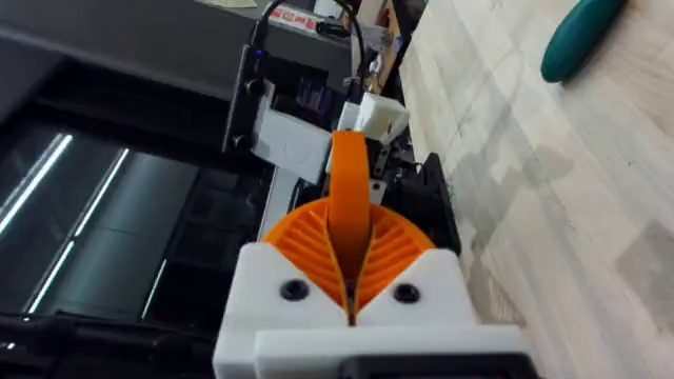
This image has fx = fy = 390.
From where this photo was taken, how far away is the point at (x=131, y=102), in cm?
309.4 cm
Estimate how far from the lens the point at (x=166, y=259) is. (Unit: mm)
2996 mm
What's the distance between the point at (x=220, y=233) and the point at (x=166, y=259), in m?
0.453 m
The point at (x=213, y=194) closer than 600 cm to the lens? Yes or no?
Yes
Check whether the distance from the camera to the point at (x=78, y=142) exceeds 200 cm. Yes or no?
Yes
